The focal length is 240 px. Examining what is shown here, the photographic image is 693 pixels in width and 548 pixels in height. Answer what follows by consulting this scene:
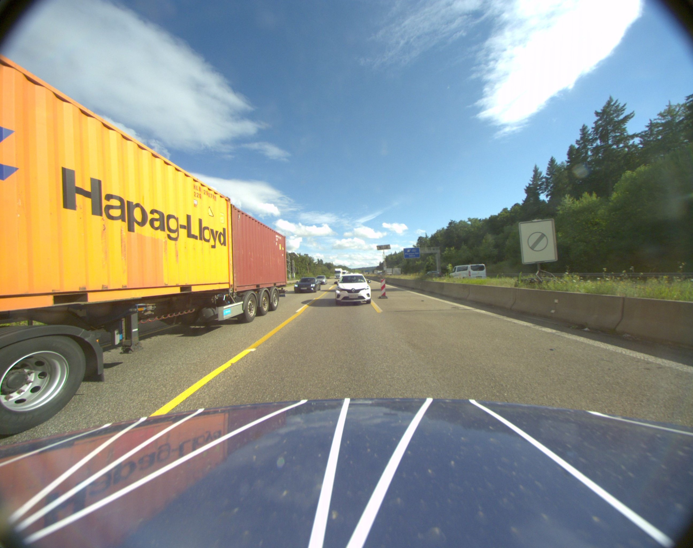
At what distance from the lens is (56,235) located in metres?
2.90

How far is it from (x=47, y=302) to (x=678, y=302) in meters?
10.4

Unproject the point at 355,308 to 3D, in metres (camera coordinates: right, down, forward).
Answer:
(0.36, 1.54, 11.79)

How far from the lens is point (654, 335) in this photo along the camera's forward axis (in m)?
4.87

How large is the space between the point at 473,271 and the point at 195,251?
23398 millimetres

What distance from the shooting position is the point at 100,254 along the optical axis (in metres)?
3.37

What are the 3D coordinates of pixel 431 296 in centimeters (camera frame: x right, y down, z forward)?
(552, 129, 1605)

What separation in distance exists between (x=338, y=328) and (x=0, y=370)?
608cm

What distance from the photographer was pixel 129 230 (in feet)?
12.6

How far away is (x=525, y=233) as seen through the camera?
9245mm

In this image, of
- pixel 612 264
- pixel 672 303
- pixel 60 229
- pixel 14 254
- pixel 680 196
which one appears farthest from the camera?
pixel 612 264

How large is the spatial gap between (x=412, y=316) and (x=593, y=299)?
495cm

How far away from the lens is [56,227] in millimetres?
2897

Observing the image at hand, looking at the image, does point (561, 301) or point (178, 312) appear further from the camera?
point (561, 301)

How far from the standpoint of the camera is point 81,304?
10.2 ft

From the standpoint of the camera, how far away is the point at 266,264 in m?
9.92

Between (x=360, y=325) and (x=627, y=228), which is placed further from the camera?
(x=627, y=228)

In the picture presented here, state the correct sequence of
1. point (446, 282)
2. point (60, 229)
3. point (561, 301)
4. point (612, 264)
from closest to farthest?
1. point (60, 229)
2. point (561, 301)
3. point (446, 282)
4. point (612, 264)

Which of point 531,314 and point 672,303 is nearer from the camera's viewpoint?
point 672,303

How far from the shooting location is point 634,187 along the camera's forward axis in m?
22.1

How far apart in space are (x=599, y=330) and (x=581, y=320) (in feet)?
1.90

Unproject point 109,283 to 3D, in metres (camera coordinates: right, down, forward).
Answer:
(-3.42, 0.10, 3.49)

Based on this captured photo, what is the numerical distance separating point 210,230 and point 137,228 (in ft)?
6.99
